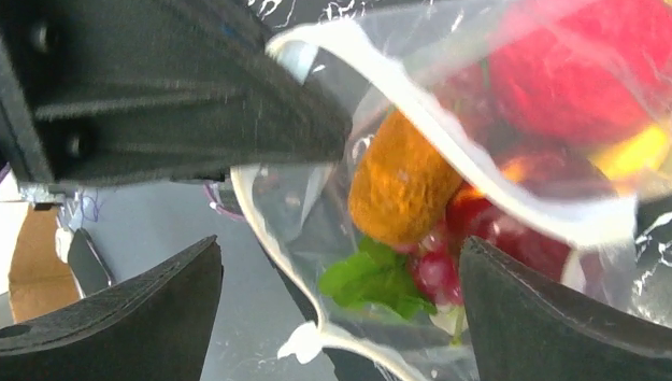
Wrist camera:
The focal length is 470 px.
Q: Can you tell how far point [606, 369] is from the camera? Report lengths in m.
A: about 0.064 m
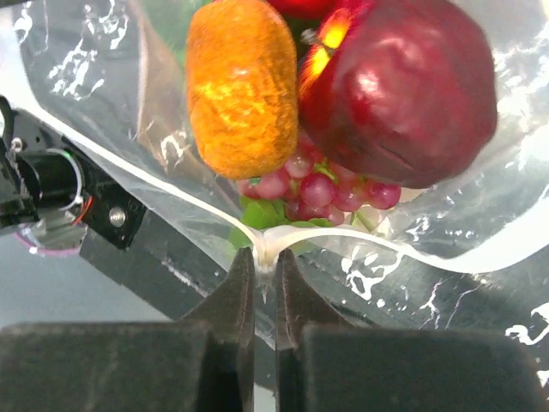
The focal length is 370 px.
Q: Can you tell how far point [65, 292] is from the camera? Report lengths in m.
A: about 0.449 m
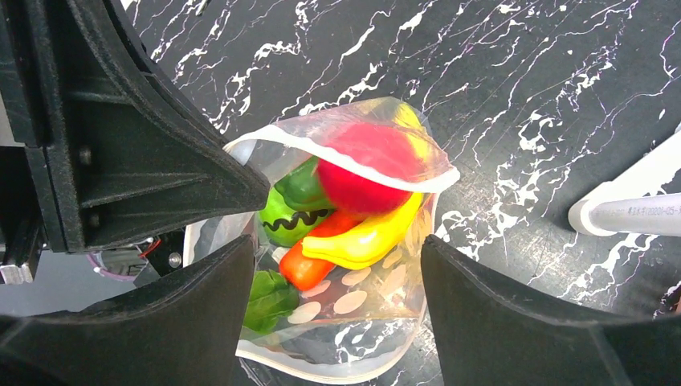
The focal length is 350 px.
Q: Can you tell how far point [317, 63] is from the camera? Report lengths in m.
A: about 0.436 m
